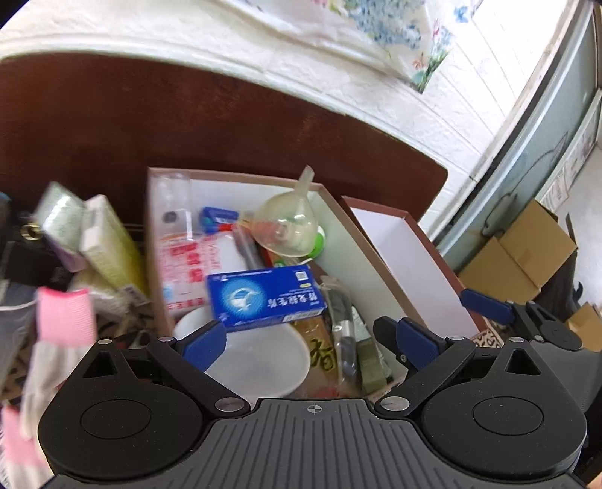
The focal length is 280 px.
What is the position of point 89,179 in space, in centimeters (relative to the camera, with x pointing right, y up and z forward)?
(-27.7, 9.3, 26.0)

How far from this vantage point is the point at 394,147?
46.2 centimetres

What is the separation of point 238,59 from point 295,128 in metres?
0.12

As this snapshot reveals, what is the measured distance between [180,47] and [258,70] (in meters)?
0.11

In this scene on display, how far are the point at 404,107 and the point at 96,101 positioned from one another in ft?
1.60

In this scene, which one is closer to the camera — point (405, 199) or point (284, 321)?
point (284, 321)

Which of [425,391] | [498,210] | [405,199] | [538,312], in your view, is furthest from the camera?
[498,210]

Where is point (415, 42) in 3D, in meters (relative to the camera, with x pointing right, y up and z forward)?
(0.139, 0.285, 0.277)

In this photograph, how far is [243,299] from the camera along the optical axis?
253 mm

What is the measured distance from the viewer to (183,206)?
29.2 cm

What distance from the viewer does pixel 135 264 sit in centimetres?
27.6

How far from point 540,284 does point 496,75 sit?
0.95 metres

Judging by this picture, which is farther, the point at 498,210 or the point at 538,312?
the point at 498,210

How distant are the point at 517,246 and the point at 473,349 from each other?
1.32 m

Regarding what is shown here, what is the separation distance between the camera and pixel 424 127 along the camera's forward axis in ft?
1.68

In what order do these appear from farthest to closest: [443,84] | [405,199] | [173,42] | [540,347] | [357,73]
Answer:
[405,199], [443,84], [357,73], [173,42], [540,347]

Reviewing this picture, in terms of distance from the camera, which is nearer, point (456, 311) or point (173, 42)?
point (173, 42)

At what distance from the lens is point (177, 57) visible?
0.771ft

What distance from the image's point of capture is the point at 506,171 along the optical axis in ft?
2.51

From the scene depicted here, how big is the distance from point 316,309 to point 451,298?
1.030 feet

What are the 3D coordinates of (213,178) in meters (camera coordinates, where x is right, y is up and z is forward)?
(-0.125, 0.097, 0.334)

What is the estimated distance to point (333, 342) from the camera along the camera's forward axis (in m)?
0.29

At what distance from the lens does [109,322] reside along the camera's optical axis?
0.794 feet
